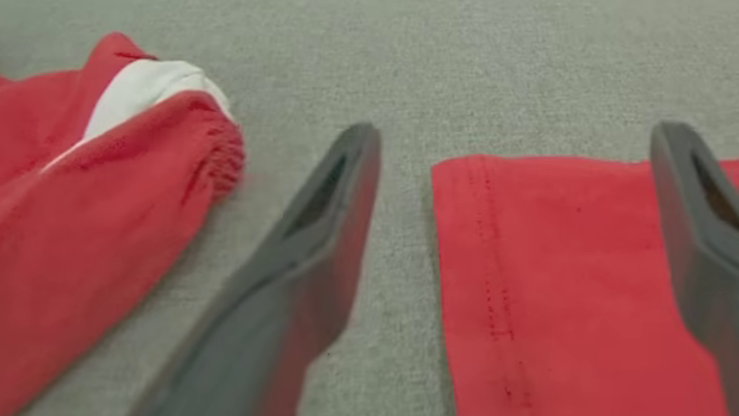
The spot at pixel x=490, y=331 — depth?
174mm
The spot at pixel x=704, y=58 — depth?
270mm
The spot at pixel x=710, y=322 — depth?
78mm
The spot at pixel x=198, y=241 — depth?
204mm
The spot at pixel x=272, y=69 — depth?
269mm
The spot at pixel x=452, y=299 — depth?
181mm
